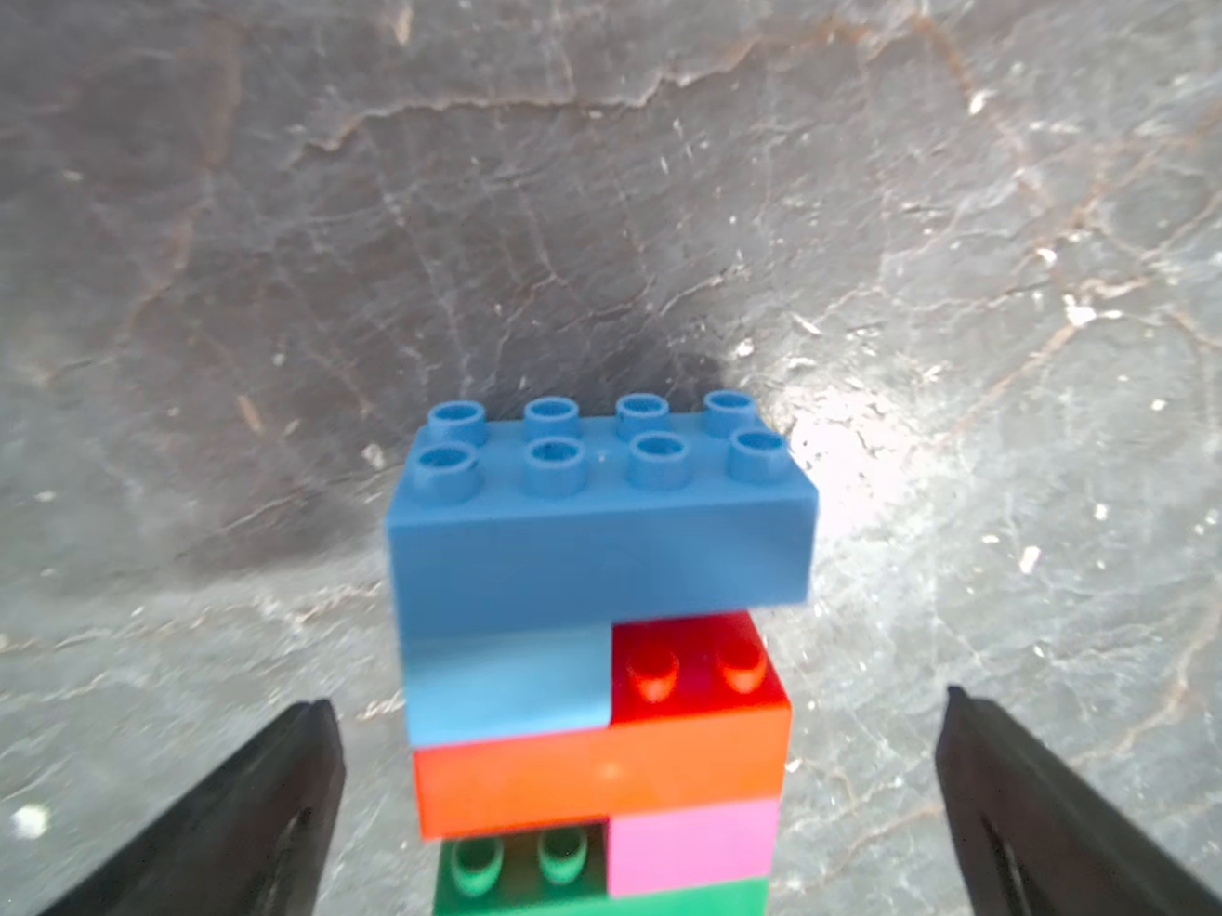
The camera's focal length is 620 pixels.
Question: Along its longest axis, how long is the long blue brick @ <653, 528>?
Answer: close to 6.1 cm

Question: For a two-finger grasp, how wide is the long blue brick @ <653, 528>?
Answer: Looks like 3.3 cm.

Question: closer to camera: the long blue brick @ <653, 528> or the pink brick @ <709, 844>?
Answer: That would be the long blue brick.

